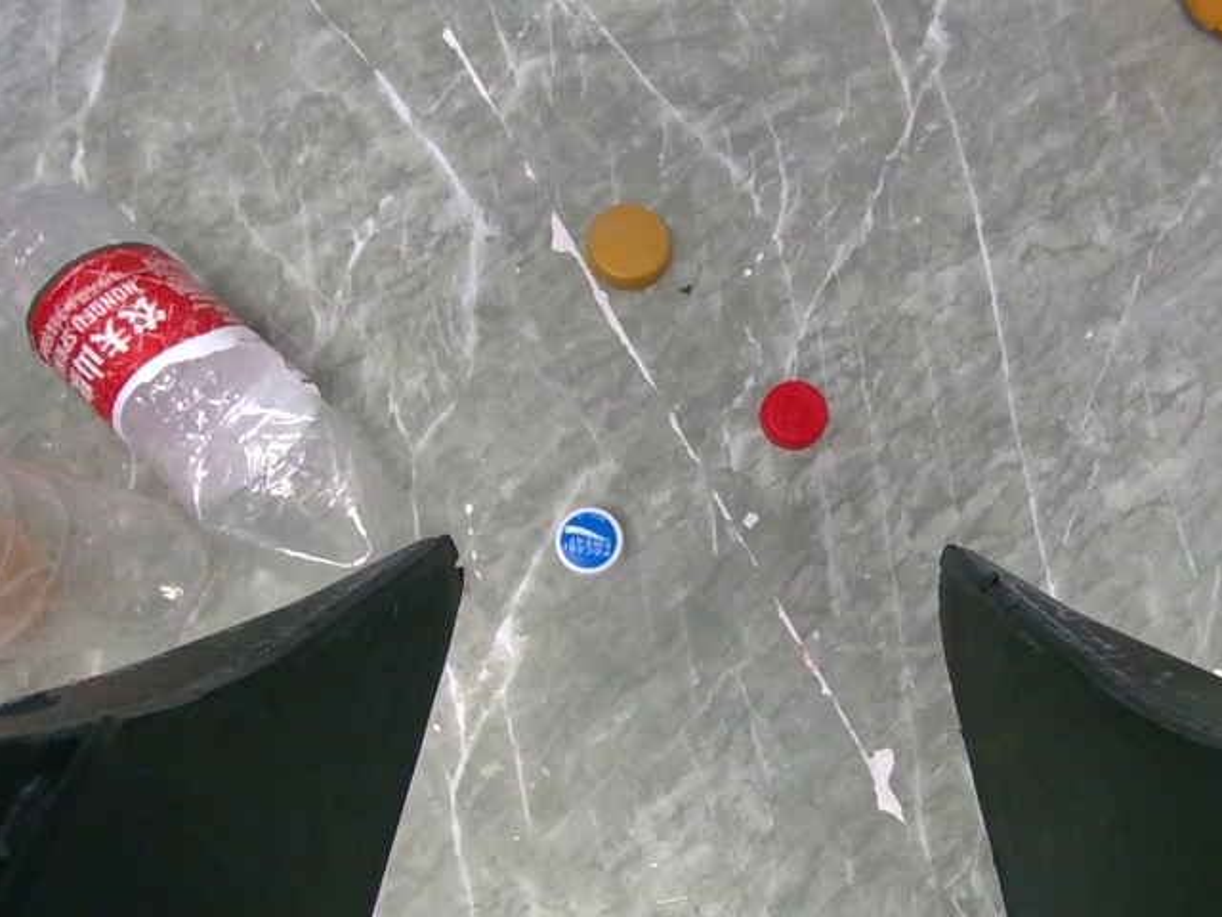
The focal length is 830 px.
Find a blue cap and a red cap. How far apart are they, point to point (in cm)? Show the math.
Blue cap: at (589, 530), depth ~ 36.1 cm
Red cap: at (791, 405), depth ~ 38.8 cm
Offset across the image ~ 10.6 cm
Depth offset = 38.8 - 36.1 = 2.7 cm
Distance = sqrt(offset across the image**2 + depth offset**2) = sqrt(10.6**2 + 2.7**2) = 10.9 cm
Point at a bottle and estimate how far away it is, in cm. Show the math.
Pixel: (212, 409)
Edges: (114, 427), (229, 312)
Size in pixels = sqrt((229 - 114)**2 + (427 - 312)**2) = 163 px
True size ~ 6.0 cm
Depth = focal length * true size / size in pixels = 830 * 6.0 / 163 = 30.6 cm
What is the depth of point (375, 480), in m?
0.357
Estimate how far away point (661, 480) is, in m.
0.384
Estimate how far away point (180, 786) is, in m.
0.074
